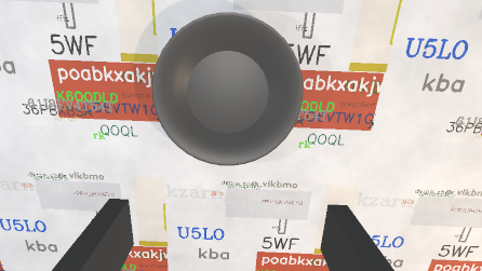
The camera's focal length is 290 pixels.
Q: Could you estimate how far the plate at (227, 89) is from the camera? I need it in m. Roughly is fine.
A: 0.34
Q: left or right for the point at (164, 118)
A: left
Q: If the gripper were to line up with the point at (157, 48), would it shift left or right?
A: left
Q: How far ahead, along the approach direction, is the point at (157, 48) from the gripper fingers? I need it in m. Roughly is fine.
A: 0.27
